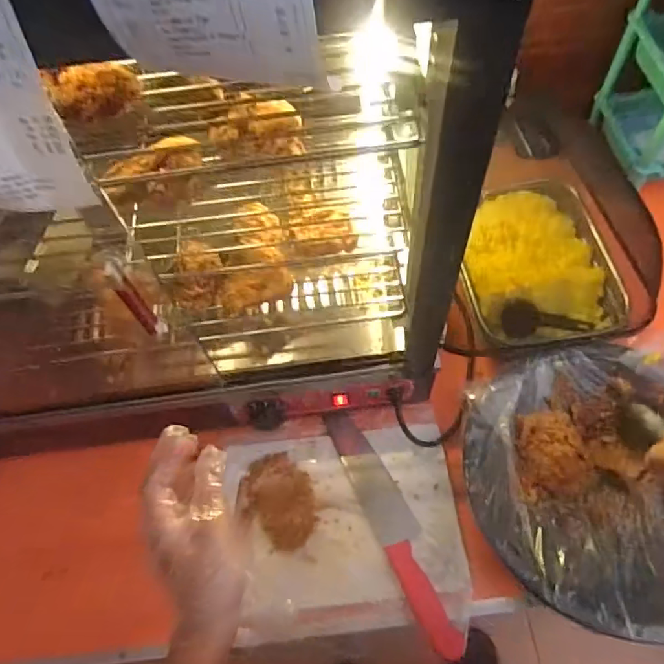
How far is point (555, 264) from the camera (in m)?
0.755
